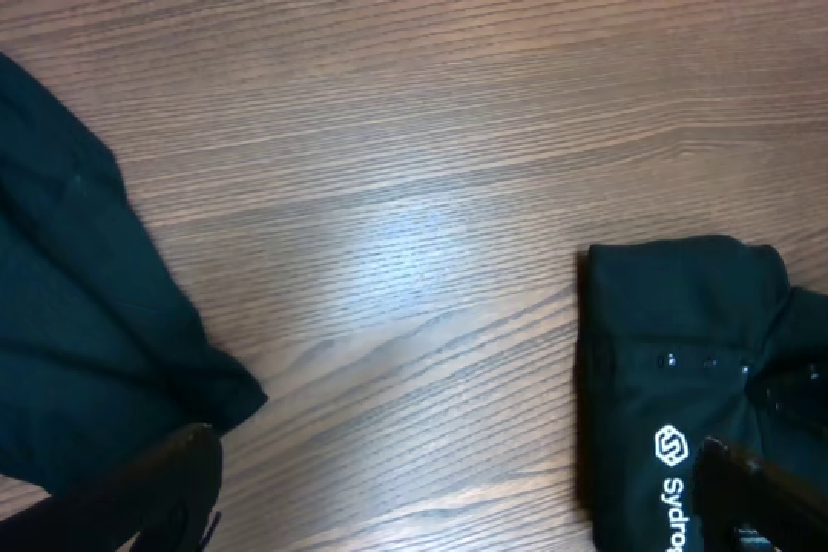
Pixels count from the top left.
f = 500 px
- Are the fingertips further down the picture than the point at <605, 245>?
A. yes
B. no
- A.
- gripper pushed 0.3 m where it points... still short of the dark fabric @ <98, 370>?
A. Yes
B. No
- B.
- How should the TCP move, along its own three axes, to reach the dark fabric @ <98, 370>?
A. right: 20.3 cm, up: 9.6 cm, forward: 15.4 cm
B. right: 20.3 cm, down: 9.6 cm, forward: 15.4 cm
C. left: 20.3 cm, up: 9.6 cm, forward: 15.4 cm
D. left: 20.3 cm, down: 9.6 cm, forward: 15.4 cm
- D.
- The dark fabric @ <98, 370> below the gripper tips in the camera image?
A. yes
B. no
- B.
